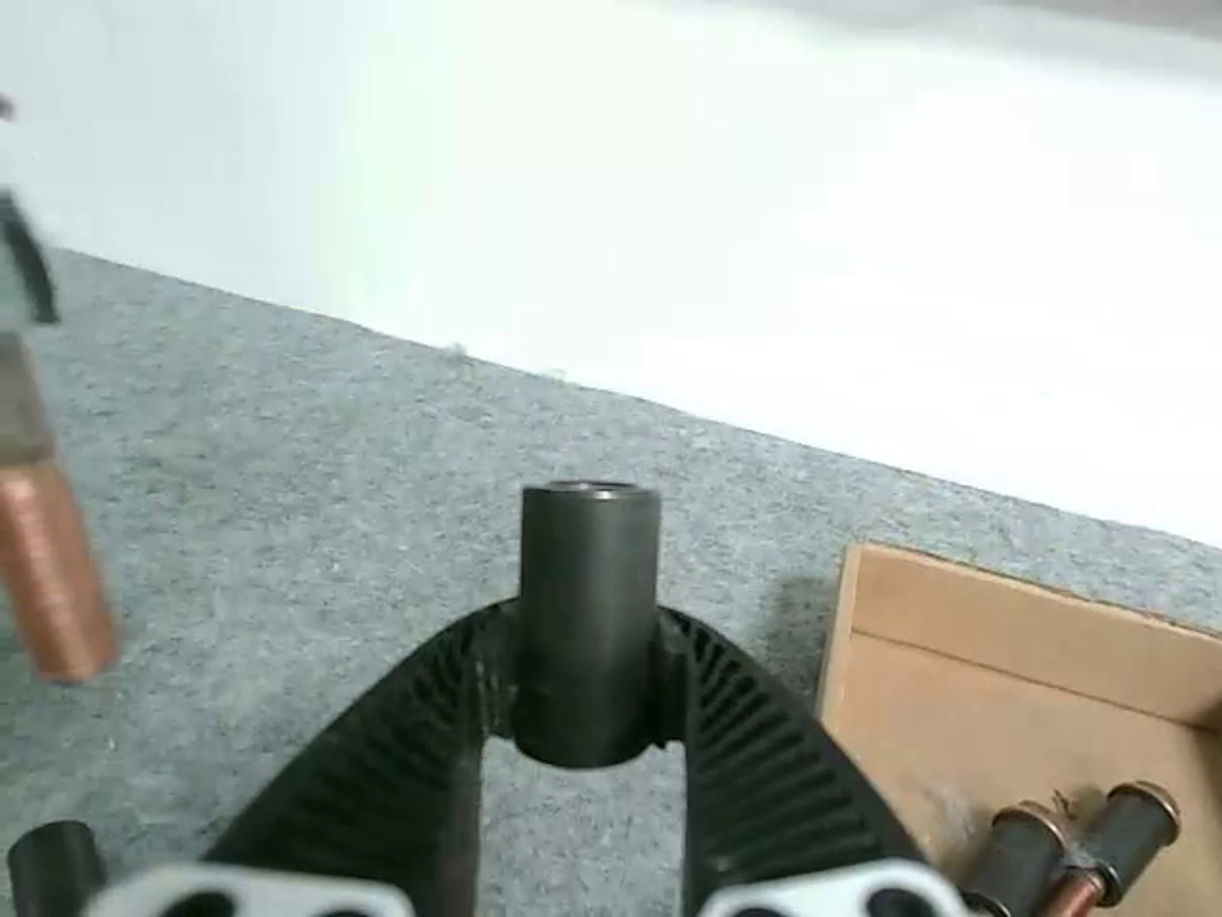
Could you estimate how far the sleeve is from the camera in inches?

4.5 in.

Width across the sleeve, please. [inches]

0.8 in.

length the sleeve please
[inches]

1.5 in.

